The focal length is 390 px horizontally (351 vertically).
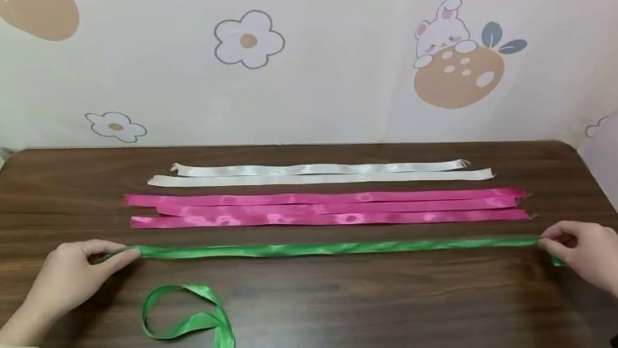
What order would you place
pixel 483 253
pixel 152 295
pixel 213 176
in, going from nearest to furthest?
pixel 152 295, pixel 483 253, pixel 213 176

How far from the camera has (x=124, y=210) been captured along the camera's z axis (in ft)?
1.946

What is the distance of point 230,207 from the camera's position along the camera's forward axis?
589 mm

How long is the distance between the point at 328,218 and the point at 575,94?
45.1 cm

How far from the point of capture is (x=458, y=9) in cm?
48.2

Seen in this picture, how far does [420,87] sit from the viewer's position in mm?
587

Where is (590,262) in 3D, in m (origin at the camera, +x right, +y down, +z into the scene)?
(0.338, 0.118, 0.459)

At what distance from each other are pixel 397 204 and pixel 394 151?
0.122 metres

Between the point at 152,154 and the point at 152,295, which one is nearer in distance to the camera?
the point at 152,295

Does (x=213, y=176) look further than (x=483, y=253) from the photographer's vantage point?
Yes

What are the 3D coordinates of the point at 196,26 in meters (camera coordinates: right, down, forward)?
(-0.162, -0.238, 0.555)

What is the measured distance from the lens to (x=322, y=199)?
1.976ft

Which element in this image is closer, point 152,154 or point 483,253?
point 483,253

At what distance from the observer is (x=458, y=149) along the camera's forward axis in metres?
0.689

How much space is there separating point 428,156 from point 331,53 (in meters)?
0.272

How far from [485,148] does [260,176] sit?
41.4 centimetres

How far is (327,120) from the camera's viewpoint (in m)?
0.626

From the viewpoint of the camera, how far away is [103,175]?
2.072 feet

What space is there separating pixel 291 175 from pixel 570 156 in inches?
20.30

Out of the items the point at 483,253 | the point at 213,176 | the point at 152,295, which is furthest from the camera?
the point at 213,176

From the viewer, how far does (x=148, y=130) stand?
0.631 m

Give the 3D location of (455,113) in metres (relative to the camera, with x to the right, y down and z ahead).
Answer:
(0.240, -0.111, 0.622)

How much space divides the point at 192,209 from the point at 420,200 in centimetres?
35.0
